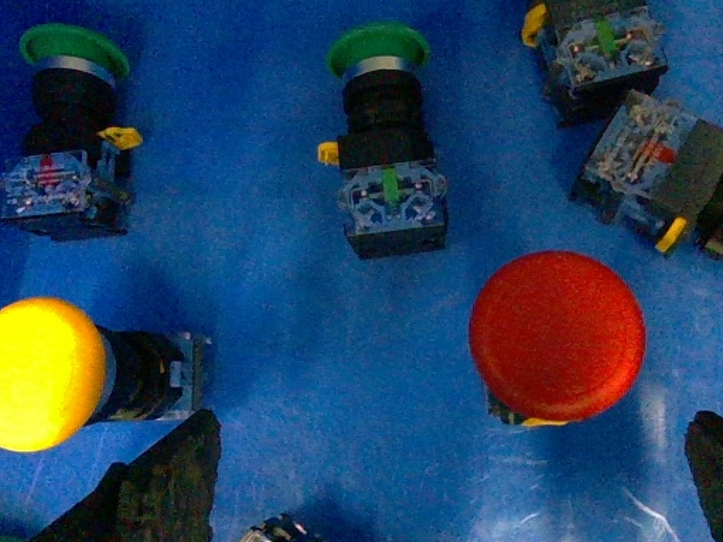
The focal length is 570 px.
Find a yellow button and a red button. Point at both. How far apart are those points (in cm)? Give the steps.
Yellow button: at (34, 372), depth ≈ 13.0 cm
Red button: at (556, 336), depth ≈ 11.6 cm
Difference in the image plane ≈ 11.7 cm
Depth difference = 13.0 - 11.6 = 1.4 cm
Distance = √(difference in the image plane² + depth difference²) = √(11.7² + 1.4²) = 11.8 cm
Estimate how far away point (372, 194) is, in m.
0.184
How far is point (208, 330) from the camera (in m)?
0.204
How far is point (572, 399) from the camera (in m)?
0.114
